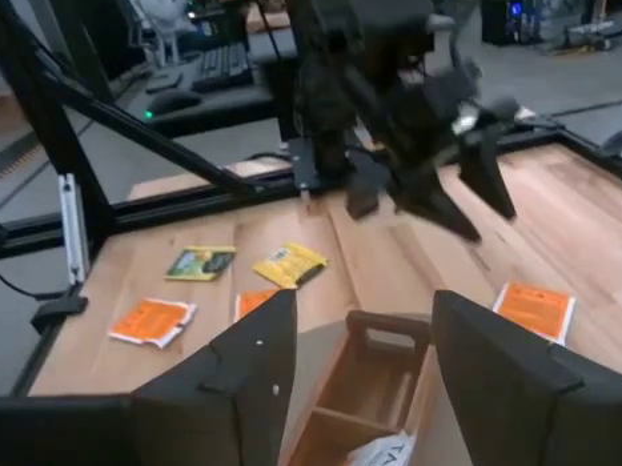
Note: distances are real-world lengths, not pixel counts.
**Straight-line distance, the spot at pixel (385, 135) to the spot at pixel (338, 165)?**
Somewhere around 27.0 centimetres.

**Straight-line distance, the spot at pixel (542, 112) to the spot at pixel (566, 29)?**
Somewhere around 211.8 centimetres.

**Straight-line distance, the spot at pixel (422, 96) to the spot at pixel (71, 286)?**
Somewhere around 48.8 centimetres.

**what depth is the spot at pixel (338, 165) at**
The camera is 65.9 centimetres from the spot at pixel (338, 165).

**From this vantage point, how far off is the spot at pixel (422, 96)?**
33.9 centimetres or so.

**Estimate depth: the spot at pixel (542, 112).**
It's 303.5 centimetres away.

